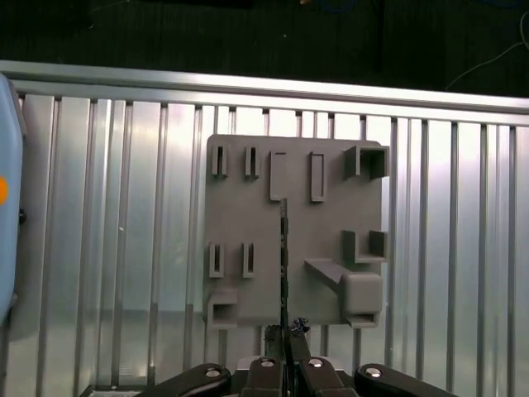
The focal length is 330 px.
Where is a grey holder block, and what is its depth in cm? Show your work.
Pixel: (360, 247)
Edges: (341, 247), (387, 247)
Apparent size = 387 − 341 = 46 px
Actual size ≈ 4.9 cm
Distance from the camera = focal length × actual size / apparent size = 330 × 4.9 / 46 = 35.2 cm
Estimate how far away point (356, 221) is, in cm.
38.3
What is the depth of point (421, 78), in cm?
124.8
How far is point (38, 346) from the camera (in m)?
0.355
